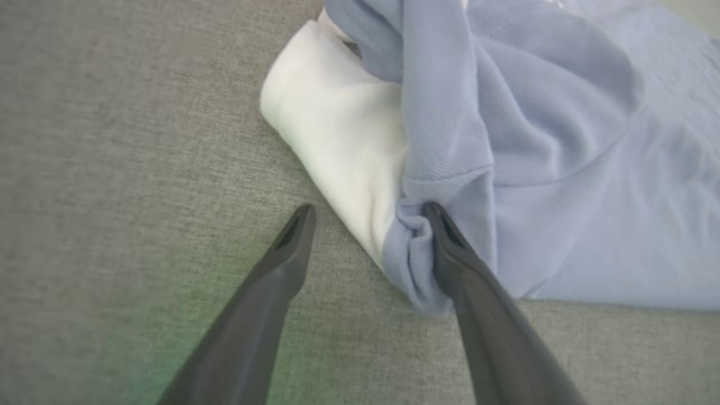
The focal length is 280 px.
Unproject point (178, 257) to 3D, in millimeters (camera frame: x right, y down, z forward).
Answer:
(-59, 21, 87)

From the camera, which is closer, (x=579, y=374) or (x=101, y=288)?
(x=101, y=288)

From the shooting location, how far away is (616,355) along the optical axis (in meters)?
0.115

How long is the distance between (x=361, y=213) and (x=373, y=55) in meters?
0.064

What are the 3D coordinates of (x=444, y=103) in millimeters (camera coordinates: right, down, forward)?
(29, -31, 93)

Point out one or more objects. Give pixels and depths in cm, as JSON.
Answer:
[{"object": "smooth white collar", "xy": [337, 141], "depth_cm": 10.3}]

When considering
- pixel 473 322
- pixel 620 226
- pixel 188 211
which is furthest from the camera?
pixel 620 226

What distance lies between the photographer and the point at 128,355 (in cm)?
7.8

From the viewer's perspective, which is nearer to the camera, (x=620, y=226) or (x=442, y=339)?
(x=442, y=339)

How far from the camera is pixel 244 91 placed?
0.105 metres

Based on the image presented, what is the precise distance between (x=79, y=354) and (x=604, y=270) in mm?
205

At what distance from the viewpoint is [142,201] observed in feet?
0.290

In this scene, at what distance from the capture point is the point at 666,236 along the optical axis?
0.143 metres

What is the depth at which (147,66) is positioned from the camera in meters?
0.099

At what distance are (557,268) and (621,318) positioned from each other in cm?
4.8

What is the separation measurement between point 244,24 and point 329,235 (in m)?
0.094

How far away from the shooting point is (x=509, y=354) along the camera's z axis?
0.182 feet

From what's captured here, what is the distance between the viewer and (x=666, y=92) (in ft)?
0.566
